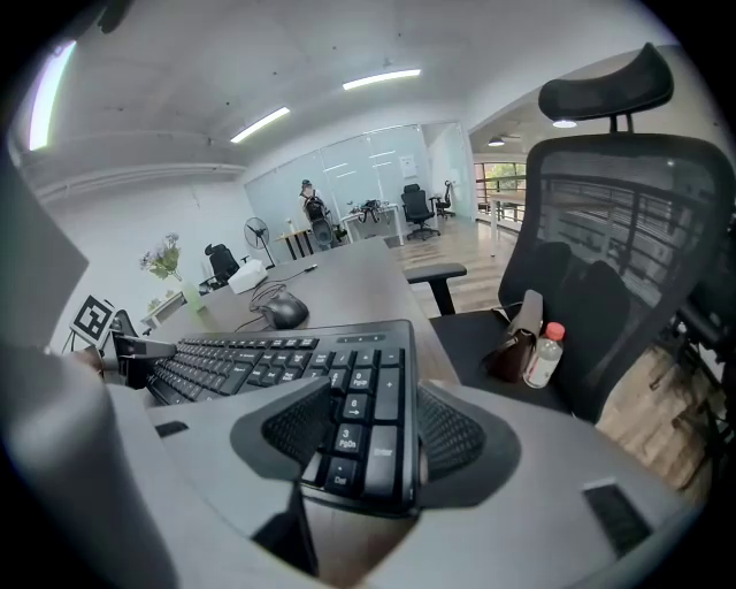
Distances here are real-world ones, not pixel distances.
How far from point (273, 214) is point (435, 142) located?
3.98 metres

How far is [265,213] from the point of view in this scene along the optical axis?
11.168ft

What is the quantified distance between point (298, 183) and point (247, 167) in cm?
138.5

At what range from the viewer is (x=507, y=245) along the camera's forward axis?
6.213ft

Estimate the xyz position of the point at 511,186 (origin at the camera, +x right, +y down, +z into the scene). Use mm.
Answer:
(3303, -2533, 3060)

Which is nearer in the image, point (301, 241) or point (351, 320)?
point (351, 320)

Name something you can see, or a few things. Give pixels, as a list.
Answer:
- keyboard (254,356)

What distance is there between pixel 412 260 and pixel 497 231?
1.68m

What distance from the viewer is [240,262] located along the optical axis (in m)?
3.18

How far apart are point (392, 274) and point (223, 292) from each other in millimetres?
666

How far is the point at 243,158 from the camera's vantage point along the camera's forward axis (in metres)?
2.77

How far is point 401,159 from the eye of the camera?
2842mm

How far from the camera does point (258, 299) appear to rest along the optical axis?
37.8cm

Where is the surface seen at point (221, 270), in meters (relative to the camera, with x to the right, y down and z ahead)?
(-2.667, -0.407, 2.508)

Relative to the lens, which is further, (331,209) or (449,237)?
(331,209)

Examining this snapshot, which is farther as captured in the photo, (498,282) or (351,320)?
(498,282)

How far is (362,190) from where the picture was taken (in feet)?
10.36

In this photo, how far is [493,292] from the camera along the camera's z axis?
1232 mm
